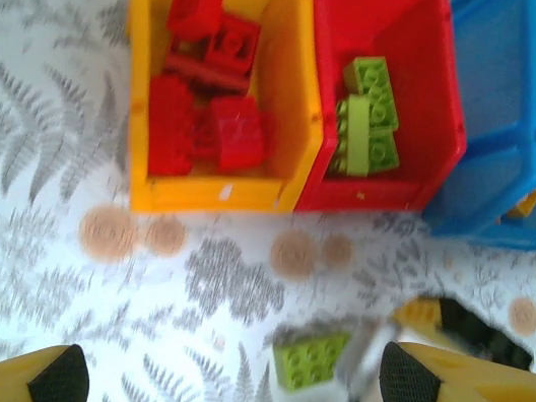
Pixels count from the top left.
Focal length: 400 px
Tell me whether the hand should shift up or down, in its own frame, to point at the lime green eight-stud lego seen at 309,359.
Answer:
Shift down.
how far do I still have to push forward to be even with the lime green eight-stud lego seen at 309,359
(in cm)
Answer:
Approx. 15.2 cm.
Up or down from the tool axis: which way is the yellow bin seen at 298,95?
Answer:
The gripper should go up.
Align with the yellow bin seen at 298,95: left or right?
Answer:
Right, as far as I can tell.
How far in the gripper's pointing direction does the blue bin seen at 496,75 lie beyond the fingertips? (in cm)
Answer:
25.2 cm.
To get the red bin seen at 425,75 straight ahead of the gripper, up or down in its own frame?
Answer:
In the gripper's own frame, the vertical direction toward the red bin seen at 425,75 is up.
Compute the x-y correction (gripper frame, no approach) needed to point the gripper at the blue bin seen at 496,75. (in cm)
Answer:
The gripper should go 20.7 cm to the right and 3.9 cm up.
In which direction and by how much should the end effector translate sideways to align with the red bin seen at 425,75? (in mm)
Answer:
About 158 mm to the right.
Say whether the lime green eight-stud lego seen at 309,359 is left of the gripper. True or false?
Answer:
False
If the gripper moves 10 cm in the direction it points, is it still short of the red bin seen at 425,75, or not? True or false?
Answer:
True
